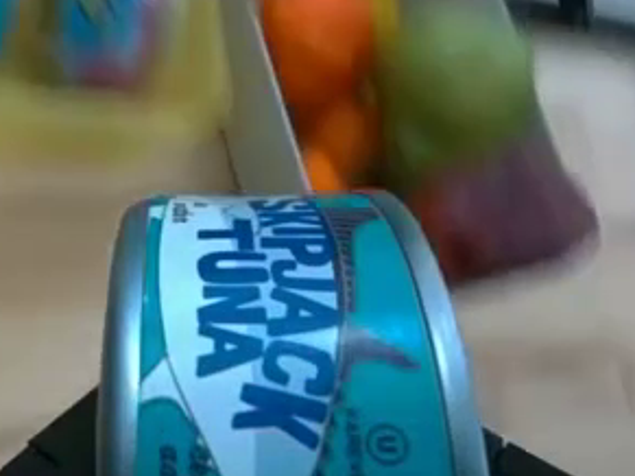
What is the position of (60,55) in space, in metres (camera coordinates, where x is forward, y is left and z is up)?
(0.258, 0.098, 0.070)

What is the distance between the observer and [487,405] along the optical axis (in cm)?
41.2

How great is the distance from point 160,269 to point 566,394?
0.426 meters

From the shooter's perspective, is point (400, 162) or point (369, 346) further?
point (400, 162)

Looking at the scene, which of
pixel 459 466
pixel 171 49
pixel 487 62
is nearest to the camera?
pixel 459 466

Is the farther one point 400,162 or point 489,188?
point 400,162

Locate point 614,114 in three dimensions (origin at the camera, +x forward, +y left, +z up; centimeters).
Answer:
(56.8, -21.2, 9.0)

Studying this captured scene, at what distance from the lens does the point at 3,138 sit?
274mm

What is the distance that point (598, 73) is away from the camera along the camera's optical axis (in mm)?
571

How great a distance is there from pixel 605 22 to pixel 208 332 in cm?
57.8

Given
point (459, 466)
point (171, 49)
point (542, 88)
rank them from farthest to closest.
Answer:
point (542, 88)
point (171, 49)
point (459, 466)

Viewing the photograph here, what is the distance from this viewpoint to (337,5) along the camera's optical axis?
33.2 cm

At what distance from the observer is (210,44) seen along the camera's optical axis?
0.282m

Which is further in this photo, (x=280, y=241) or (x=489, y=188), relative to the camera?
(x=489, y=188)

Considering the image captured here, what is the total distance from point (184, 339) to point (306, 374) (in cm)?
1.1

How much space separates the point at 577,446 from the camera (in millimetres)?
445

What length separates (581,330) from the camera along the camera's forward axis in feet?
1.565

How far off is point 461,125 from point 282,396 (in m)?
0.277

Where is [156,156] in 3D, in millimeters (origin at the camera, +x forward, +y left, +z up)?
(329, 77, 39)

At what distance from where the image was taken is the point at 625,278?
518 mm

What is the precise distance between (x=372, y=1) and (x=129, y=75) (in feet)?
0.450

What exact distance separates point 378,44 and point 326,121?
0.042m

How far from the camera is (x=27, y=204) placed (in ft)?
0.932
